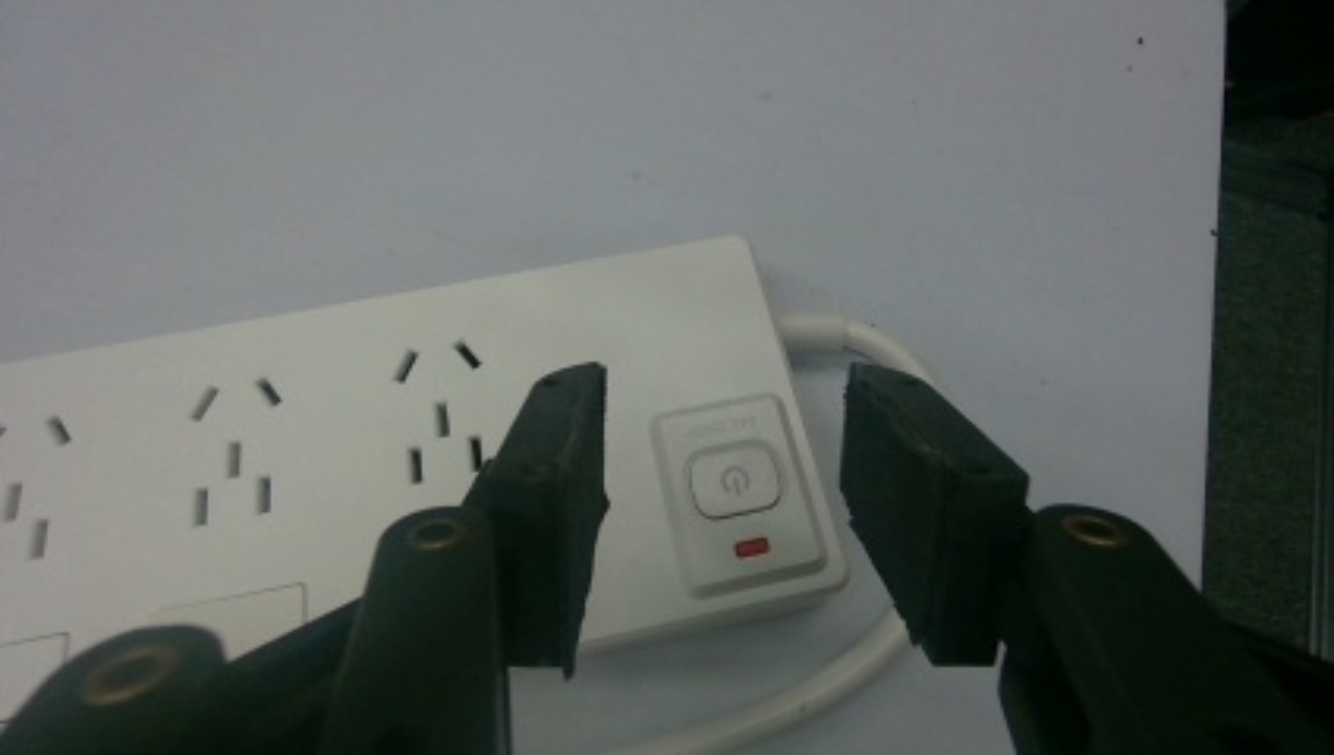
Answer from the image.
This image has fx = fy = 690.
1. Facing the lens head-on, would the strip be off to your left or right?
Right
2. If I tell someone standing where the camera is to look left of the strip to find the power button located at (728, 479), is that correct advice?
No
